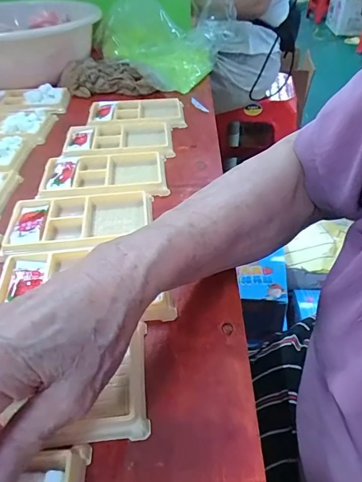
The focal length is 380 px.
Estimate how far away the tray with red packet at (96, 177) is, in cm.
41.0
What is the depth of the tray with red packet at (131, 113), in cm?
54.1
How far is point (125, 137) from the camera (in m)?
0.47
